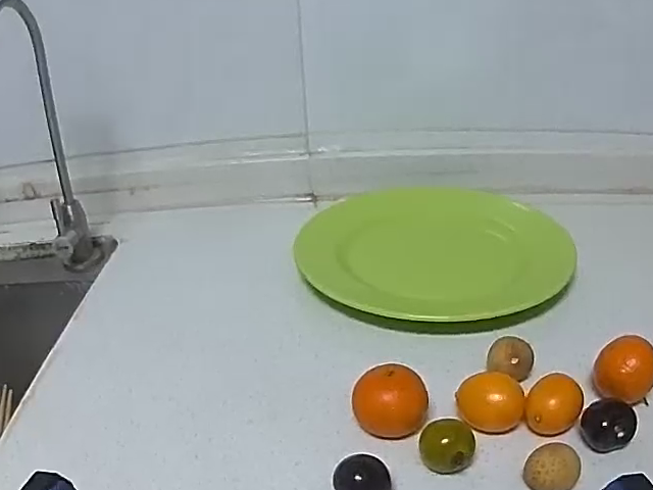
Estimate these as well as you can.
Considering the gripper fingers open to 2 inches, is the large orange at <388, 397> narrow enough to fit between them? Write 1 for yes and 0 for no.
1

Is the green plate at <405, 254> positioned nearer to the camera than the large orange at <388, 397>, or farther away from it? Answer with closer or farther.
farther

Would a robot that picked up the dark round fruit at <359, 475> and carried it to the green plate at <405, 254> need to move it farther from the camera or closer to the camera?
farther

